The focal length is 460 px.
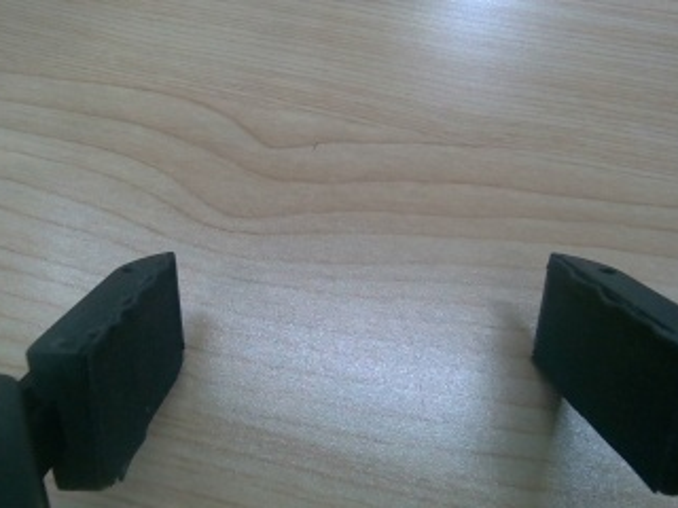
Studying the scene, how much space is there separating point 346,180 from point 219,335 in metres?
0.053

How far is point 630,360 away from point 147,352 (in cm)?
7.4

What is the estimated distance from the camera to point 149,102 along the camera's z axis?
5.41 inches

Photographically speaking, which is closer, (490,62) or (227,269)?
(227,269)

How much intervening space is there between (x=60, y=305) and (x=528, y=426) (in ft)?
0.354

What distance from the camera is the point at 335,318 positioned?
0.107 metres

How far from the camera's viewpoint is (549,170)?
0.130m

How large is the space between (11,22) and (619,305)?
0.198 m

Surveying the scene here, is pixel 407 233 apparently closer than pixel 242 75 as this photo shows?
Yes

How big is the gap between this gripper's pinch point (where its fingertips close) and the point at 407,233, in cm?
1.9

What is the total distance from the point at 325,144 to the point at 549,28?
93 mm

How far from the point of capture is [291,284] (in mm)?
110

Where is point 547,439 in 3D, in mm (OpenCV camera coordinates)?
(43, 38, 96)

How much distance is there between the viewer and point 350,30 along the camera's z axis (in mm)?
156

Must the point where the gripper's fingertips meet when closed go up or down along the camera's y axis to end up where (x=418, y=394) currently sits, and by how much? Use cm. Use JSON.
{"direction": "down", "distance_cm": 2.4}

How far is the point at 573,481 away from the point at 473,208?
0.065 metres

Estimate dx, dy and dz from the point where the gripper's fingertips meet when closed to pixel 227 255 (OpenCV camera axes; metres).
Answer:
(-0.032, -0.006, 0.001)

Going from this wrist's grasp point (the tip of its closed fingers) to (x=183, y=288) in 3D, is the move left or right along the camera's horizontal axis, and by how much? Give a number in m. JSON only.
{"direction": "left", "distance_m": 0.041}

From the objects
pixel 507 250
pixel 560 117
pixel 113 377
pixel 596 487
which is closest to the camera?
pixel 113 377

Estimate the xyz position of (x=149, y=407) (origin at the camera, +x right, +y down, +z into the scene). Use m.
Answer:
(-0.032, 0.026, 0.075)

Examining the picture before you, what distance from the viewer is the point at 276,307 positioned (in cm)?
10.7

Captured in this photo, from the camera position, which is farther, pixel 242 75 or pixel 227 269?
pixel 242 75

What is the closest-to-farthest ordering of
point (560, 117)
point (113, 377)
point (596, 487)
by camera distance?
point (113, 377) → point (596, 487) → point (560, 117)

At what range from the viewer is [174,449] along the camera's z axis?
0.301 feet

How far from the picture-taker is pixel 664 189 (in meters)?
0.128

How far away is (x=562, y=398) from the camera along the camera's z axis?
0.100m

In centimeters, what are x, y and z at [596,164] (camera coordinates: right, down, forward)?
(7.2, -2.5, 13.1)
